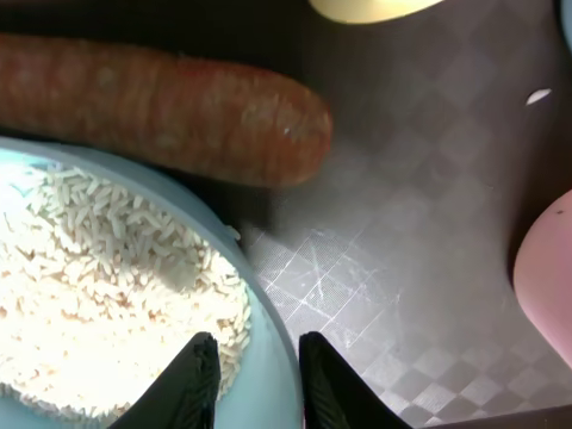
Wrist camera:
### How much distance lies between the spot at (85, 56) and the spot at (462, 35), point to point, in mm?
95 millimetres

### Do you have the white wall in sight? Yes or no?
No

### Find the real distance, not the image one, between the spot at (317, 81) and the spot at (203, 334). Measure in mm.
72 millimetres

